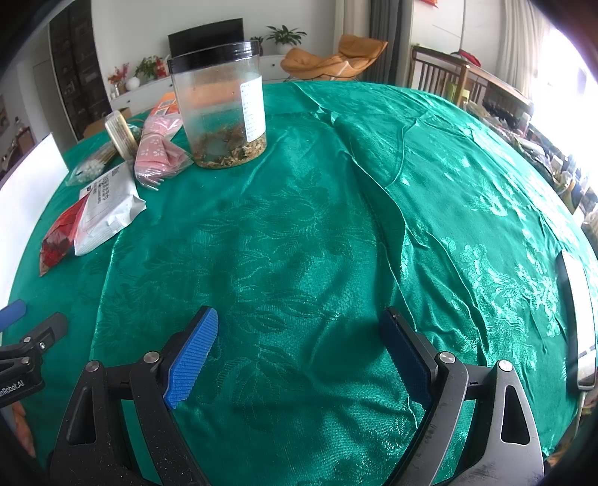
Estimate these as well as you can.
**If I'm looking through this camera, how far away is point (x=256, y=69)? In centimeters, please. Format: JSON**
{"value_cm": 15.4}

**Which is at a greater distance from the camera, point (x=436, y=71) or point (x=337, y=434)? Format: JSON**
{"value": "point (x=436, y=71)"}

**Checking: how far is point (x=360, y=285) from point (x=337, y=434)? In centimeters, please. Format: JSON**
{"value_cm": 8.1}

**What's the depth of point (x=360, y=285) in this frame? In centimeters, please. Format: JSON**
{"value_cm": 12.6}

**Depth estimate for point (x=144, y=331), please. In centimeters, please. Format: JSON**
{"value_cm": 10.8}

